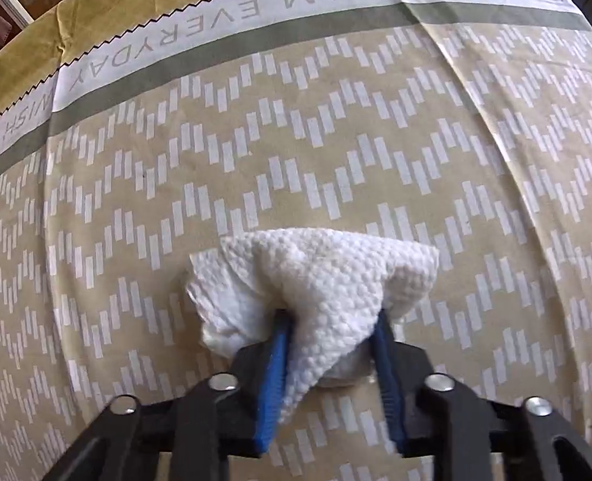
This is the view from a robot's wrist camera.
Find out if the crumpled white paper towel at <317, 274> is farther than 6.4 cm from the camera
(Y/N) Y
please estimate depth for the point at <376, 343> approx. 9.7 cm
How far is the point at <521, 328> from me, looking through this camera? approx. 11.9 cm
